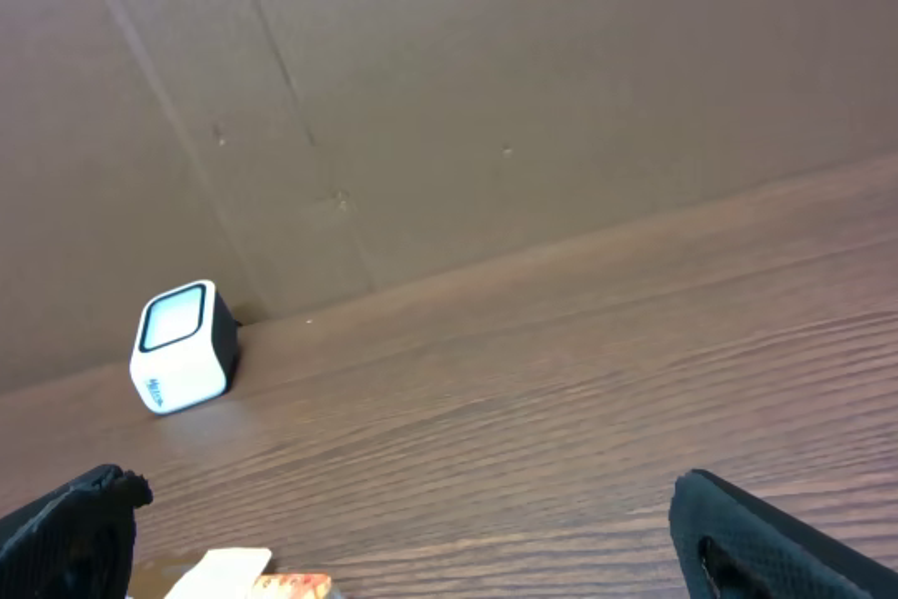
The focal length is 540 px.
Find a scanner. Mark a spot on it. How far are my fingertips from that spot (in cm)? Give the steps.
Where the fingertips would meet: at (414, 494), depth ≈ 9.5 cm
Scanner: at (182, 346), depth ≈ 53.3 cm
Forward = object depth − fingertip depth = 53.3 − 9.5 = 43.8 cm
Right of the fingertips ≈ -23.2 cm
Down from the fingertips ≈ 1.5 cm
Distance = √(forward² + right² + down²) = √(43.8² + (-23.2)² + 1.5²) = 49.6 cm
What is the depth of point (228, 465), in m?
0.440
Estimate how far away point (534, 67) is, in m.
0.533
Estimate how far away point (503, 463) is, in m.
0.343
